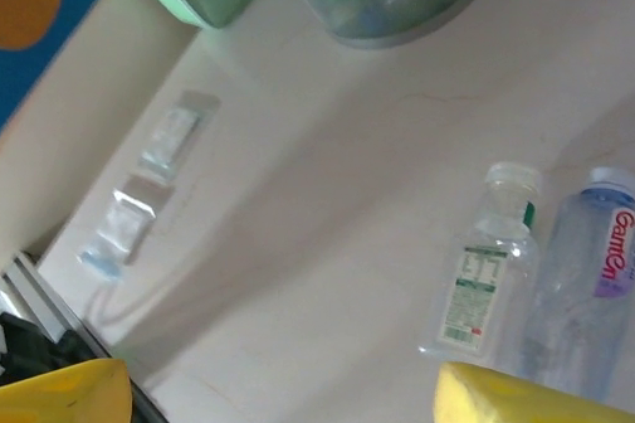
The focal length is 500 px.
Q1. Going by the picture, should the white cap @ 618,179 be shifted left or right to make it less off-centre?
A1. Left

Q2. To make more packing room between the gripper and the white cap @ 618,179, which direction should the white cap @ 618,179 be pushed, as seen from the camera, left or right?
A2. Right

